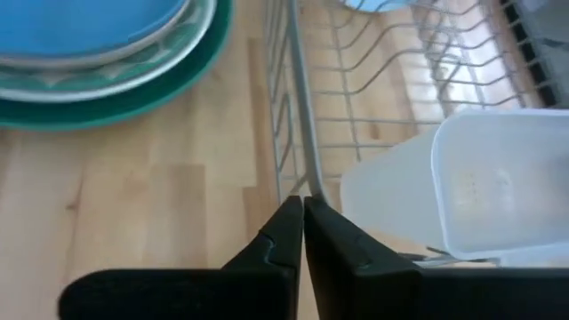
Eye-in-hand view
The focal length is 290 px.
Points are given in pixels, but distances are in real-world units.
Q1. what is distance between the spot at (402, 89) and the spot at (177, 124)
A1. About 9.6 inches

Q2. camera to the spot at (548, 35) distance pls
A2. About 16.6 inches

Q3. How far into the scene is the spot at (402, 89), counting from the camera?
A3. About 12.8 inches

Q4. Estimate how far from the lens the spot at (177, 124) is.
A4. About 9.5 inches

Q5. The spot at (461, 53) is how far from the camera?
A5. About 14.8 inches

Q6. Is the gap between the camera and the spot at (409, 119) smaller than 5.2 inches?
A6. No

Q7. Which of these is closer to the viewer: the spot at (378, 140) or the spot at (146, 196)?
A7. The spot at (146, 196)

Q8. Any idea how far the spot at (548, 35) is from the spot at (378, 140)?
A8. About 14.1 inches

